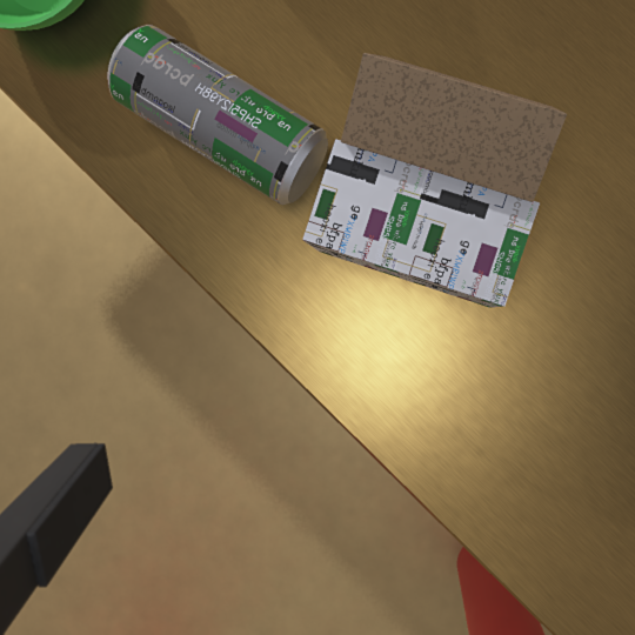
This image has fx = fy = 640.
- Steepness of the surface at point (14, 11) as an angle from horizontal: 40 deg
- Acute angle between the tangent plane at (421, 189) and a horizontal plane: 0 deg
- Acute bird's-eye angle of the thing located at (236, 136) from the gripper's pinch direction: 34 deg
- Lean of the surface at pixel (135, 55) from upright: 87 deg
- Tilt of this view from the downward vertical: 8 deg
